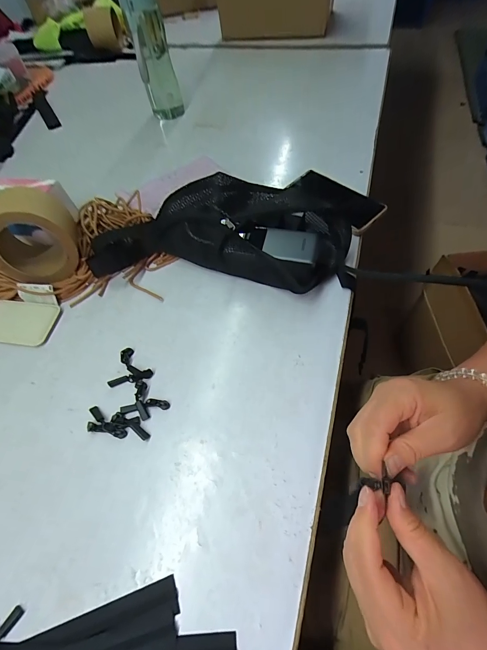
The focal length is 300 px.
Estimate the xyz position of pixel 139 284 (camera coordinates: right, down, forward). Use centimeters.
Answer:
(-15.4, -5.4, 46.9)

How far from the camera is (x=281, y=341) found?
388mm

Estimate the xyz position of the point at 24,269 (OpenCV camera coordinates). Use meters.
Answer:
(-0.303, -0.070, 0.450)

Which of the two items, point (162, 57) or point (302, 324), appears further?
point (162, 57)

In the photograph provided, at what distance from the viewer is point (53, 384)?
38.3 cm

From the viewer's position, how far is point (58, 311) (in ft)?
1.48

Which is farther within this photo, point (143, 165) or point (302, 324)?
point (143, 165)

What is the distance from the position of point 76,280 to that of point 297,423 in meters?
0.37

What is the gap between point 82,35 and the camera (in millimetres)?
930

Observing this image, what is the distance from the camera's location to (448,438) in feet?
0.68

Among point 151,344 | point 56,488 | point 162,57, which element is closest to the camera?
point 56,488

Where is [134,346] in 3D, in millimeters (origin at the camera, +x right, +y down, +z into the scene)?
(-143, 34, 405)

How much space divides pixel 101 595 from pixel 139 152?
0.81m

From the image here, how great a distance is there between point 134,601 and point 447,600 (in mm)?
254

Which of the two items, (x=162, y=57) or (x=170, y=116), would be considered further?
(x=170, y=116)

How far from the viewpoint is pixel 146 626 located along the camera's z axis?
0.23 metres

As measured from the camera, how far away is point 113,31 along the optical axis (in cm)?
90.7

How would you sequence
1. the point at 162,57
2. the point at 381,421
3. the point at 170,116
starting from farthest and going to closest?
the point at 170,116 → the point at 162,57 → the point at 381,421

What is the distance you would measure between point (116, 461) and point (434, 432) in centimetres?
31.2

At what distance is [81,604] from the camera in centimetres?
24.9

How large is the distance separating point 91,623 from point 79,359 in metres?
0.28

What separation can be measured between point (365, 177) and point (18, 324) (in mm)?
1579

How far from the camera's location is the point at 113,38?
0.92 metres
